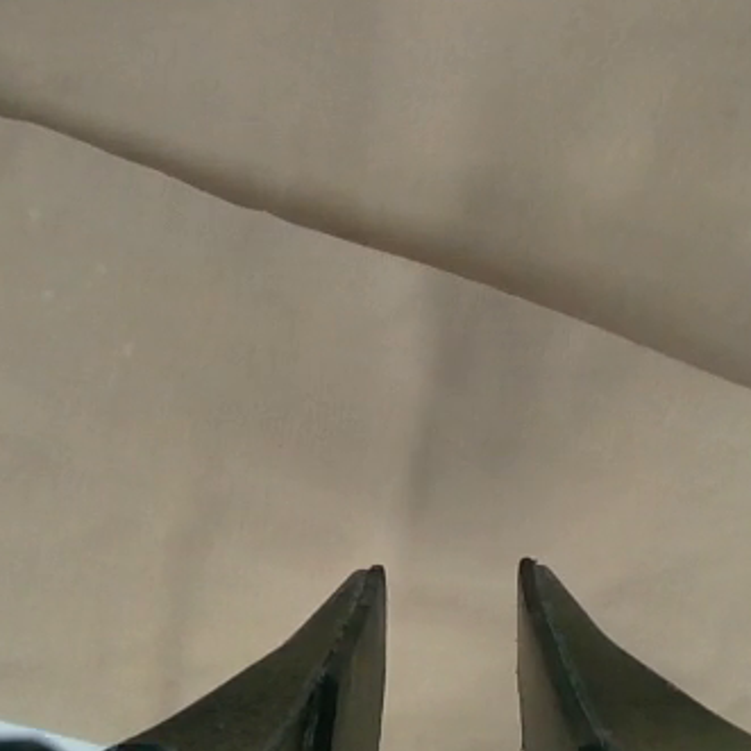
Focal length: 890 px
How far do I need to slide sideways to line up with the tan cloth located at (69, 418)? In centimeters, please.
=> 7.6 cm to the left.
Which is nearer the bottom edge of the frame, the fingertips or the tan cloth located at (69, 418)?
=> The fingertips are closer to the bottom edge than the tan cloth located at (69, 418).
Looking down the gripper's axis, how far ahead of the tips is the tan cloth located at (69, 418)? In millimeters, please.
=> 42 mm ahead.
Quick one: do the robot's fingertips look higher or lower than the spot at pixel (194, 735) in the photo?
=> The robot's fingertips are higher in the photo.
